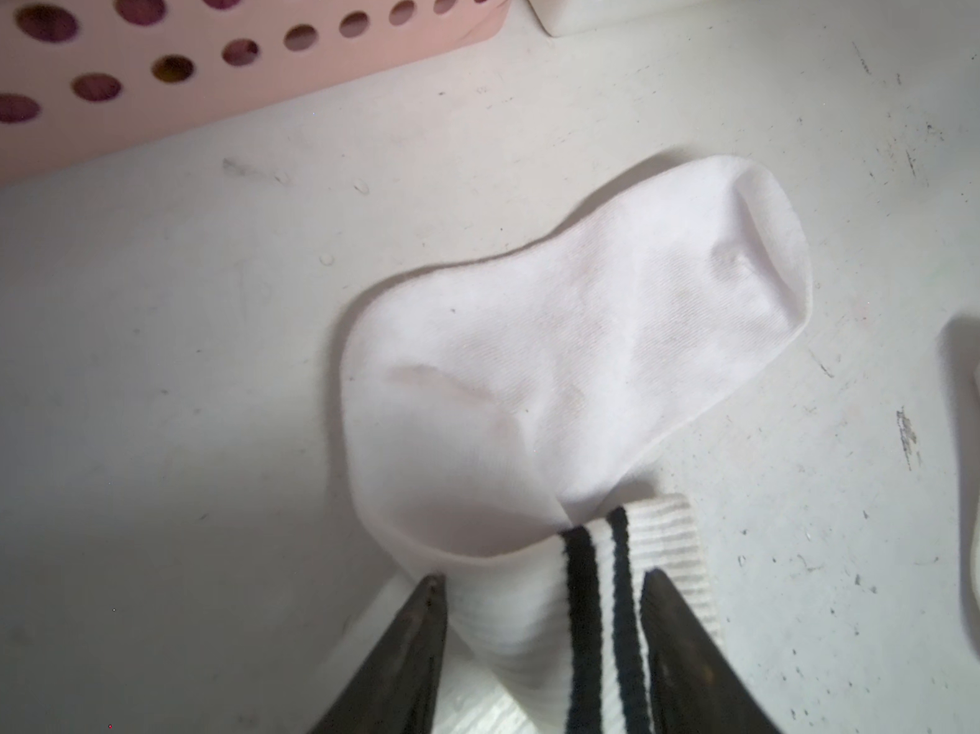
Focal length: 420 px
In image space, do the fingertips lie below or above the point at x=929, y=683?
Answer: above
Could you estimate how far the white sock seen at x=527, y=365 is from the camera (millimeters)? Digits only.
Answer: 135
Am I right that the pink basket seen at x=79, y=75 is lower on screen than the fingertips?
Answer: no
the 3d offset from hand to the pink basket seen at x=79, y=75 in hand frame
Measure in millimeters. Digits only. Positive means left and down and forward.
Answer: (94, -97, 38)
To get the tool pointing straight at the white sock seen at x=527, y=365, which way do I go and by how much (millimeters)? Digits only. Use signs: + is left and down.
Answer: (4, -24)
